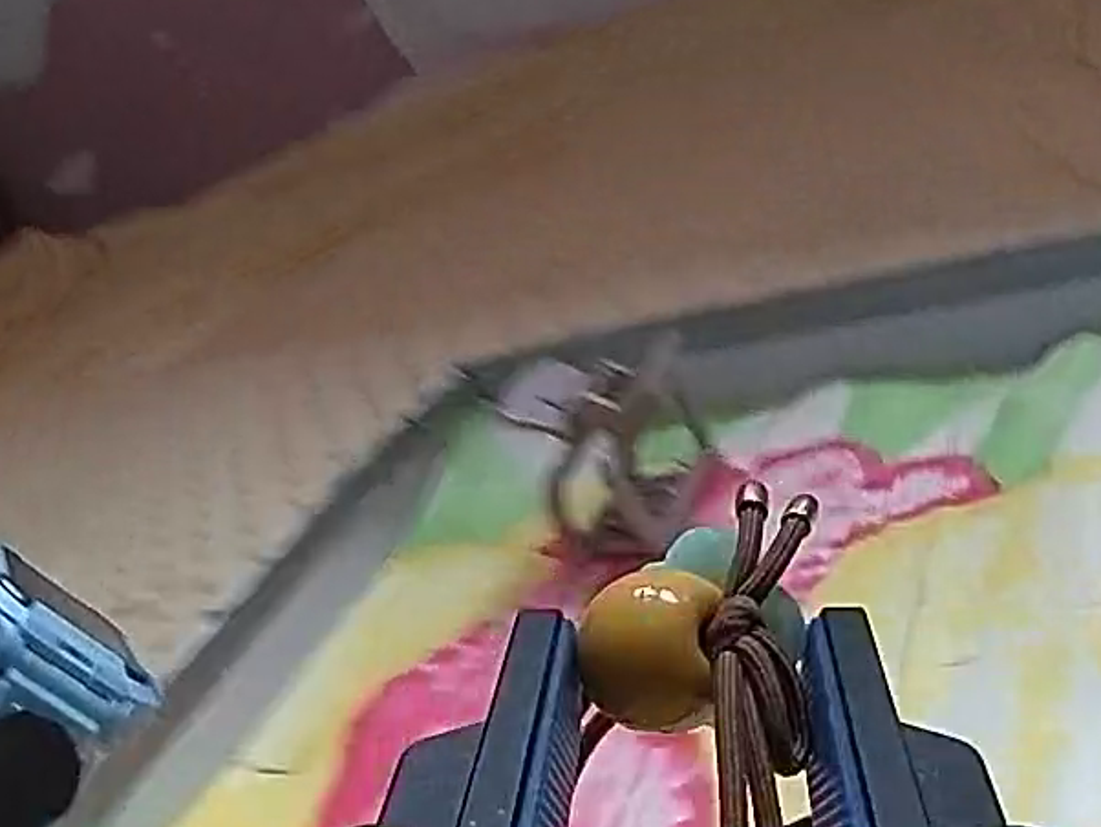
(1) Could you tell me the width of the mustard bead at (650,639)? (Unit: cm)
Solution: To grasp the mustard bead at (650,639), the gripper must open about 1.5 cm.
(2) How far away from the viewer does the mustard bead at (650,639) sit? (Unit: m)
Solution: Relative to the camera, the mustard bead at (650,639) sits at a depth of 0.121 m.
